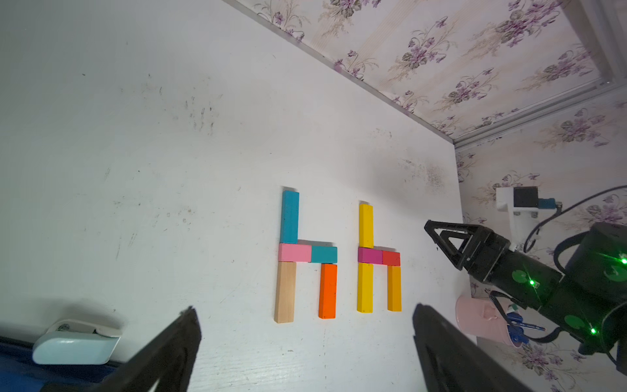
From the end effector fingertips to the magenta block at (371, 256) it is 40.9 centimetres.
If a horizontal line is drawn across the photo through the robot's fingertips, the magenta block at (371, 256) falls above it.
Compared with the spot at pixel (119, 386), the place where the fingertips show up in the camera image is higher.
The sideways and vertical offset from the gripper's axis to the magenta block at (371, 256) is 13.1 centimetres to the right and 24.0 centimetres down.
